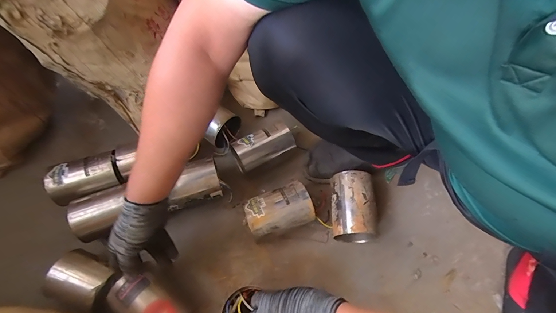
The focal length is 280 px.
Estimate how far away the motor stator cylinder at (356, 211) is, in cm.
60.1
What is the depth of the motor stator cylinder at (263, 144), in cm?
67.5
